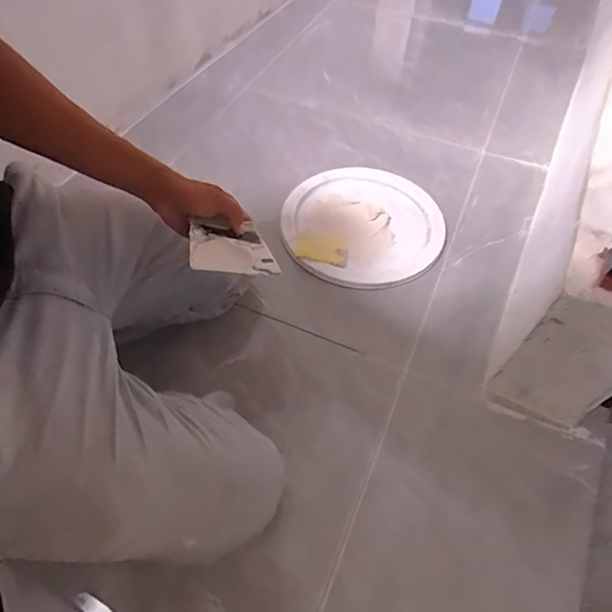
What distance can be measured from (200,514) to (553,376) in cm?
46.6

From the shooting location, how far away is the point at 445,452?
624 millimetres

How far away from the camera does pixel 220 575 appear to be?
1.776 ft

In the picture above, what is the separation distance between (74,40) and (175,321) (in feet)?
2.493

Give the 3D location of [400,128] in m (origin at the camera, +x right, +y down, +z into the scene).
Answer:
(0.221, -0.414, 1.056)

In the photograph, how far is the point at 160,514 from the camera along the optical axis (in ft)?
1.313

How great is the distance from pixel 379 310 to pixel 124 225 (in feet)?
1.370

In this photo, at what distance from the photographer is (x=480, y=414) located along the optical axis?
66.1 cm

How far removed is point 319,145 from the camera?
3.348ft

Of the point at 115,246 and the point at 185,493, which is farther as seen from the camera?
the point at 115,246

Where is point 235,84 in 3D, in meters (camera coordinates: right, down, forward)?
(-0.181, -0.565, 1.154)

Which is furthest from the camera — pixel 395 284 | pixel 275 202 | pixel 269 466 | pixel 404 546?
pixel 275 202

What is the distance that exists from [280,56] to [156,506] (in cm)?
121.9

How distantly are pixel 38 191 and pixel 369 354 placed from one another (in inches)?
19.26

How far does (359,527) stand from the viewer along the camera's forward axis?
56.2cm

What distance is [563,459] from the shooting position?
0.615 metres

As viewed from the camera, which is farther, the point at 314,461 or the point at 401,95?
the point at 401,95

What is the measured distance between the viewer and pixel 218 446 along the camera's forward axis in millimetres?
466

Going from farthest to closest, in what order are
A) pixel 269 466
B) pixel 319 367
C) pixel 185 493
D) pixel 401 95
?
pixel 401 95
pixel 319 367
pixel 269 466
pixel 185 493

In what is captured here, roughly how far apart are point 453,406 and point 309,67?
3.242 feet

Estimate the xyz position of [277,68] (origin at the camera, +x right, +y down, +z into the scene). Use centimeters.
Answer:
(-7.6, -64.5, 122.7)

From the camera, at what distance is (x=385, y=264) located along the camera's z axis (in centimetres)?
81.1

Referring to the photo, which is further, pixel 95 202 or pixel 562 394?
pixel 562 394
